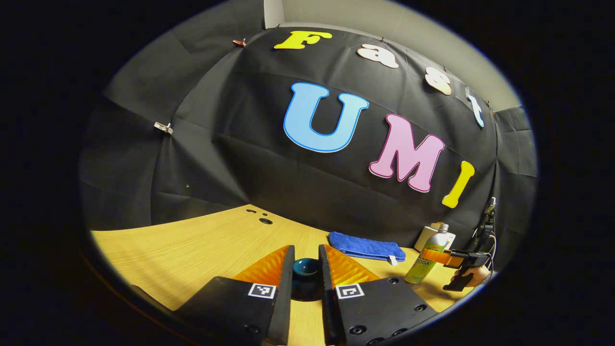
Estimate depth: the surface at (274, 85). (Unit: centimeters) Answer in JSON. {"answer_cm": 61.5}
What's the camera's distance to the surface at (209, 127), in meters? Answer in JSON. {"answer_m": 0.577}
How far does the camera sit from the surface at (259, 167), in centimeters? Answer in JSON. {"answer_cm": 67.2}
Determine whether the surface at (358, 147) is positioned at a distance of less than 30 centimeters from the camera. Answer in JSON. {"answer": false}
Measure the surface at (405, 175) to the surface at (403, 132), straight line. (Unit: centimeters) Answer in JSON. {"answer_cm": 22.3}
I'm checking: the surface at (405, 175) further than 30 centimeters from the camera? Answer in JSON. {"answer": true}
